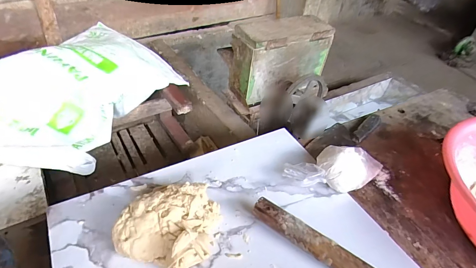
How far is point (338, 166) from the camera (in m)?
0.539
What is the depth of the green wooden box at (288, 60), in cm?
105.7
